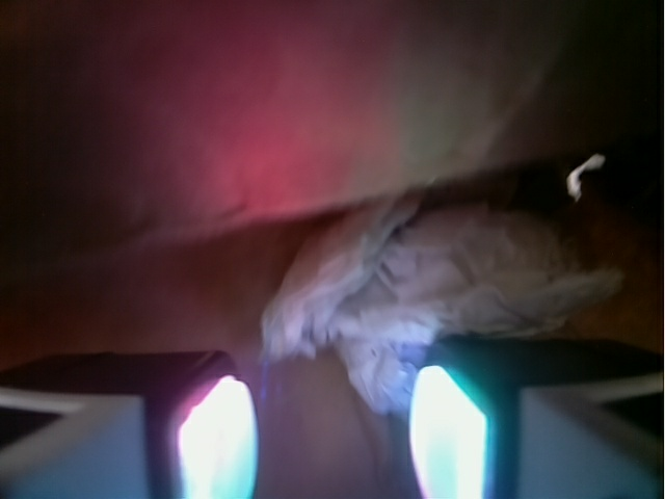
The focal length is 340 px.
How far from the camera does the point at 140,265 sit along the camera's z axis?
8.6cm

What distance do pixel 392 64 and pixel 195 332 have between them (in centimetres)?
8.0

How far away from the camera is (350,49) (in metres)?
0.079

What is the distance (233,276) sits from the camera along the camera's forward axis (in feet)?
0.279

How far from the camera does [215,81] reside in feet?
0.269

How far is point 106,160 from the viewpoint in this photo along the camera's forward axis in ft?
0.279

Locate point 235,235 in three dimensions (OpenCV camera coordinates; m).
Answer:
(-0.020, -0.005, 0.085)

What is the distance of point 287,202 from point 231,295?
0.027 m

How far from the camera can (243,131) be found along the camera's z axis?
8.3 cm

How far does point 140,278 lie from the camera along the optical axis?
0.085 m

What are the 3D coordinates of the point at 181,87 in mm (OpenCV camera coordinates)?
(-33, -41, 82)

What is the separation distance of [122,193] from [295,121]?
0.157 feet

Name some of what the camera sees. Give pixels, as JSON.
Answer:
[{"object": "paper", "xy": [437, 280]}]

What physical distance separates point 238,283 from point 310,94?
0.049 m

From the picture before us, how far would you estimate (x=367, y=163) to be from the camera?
8.2 cm
